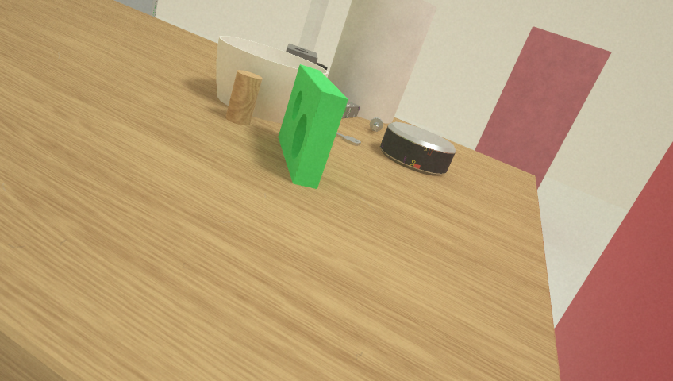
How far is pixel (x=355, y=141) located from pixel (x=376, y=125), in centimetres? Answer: 9 centimeters
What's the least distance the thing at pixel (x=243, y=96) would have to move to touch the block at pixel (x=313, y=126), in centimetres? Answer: 3 centimeters
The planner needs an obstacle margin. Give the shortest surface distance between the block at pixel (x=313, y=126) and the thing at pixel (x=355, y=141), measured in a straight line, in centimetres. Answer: 8 centimeters
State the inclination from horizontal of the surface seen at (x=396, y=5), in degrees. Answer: 90°
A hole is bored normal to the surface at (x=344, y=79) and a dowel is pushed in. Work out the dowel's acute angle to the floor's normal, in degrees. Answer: 90°
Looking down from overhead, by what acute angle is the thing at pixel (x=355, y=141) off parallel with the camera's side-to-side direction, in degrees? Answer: 26°
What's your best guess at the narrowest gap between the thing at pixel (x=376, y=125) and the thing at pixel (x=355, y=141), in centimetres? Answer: 8 centimeters
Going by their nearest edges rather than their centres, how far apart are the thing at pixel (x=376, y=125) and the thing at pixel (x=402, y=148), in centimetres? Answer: 4 centimeters
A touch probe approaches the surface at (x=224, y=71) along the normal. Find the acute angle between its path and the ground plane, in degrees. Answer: 11°
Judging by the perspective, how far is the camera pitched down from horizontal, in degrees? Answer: 20°
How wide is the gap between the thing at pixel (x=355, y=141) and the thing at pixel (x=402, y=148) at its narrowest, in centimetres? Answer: 2 centimeters
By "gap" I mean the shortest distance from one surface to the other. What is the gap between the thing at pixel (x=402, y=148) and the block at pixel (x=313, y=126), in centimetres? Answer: 11 centimeters
